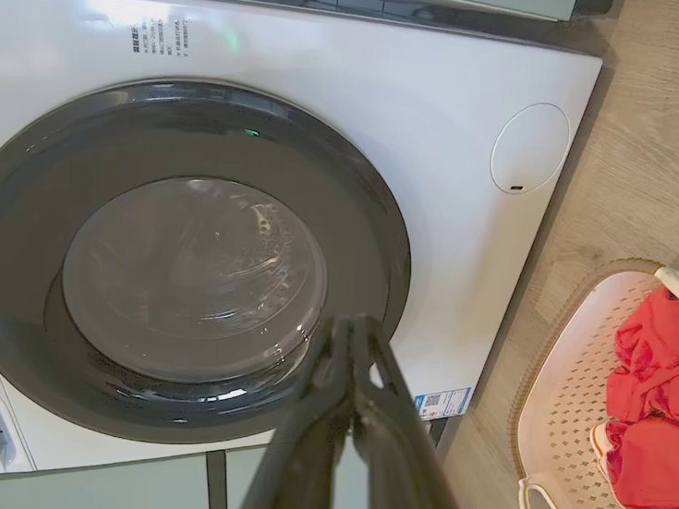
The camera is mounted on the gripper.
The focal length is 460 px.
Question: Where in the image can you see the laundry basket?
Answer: column 562, row 402

